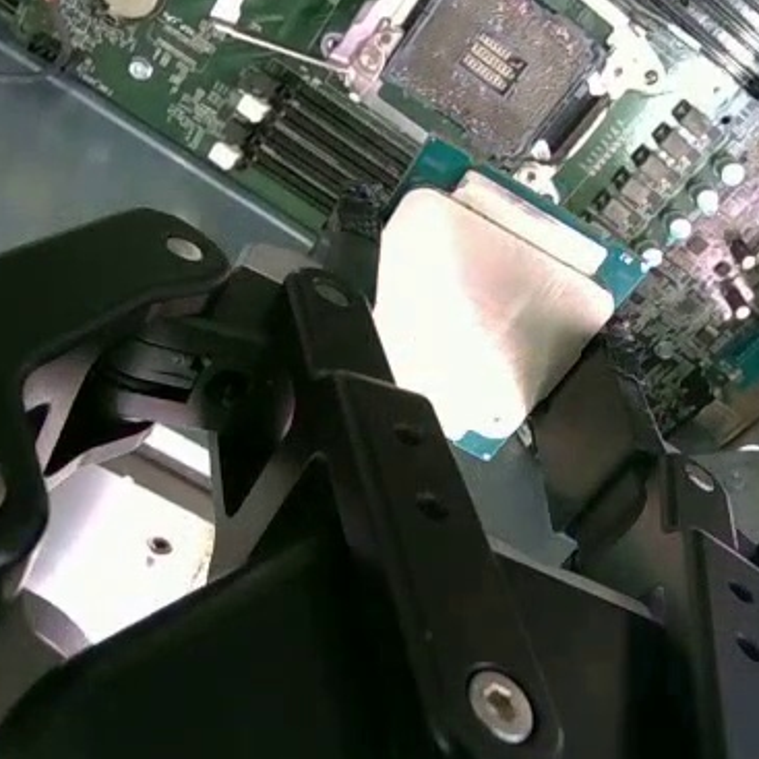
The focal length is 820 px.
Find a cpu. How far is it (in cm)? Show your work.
Pixel: (489, 311)
Opposite edges: (384, 225), (568, 370)
Span in pixels = √((568 − 384)² + (370 − 225)²) = 234 px
True span ≈ 4.3 cm
Depth = focal length × true span / span in pixels = 820 × 4.3 / 234 = 15.1 cm
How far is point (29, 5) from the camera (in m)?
0.279
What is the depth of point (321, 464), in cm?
8.6
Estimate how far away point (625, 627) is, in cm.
8.6
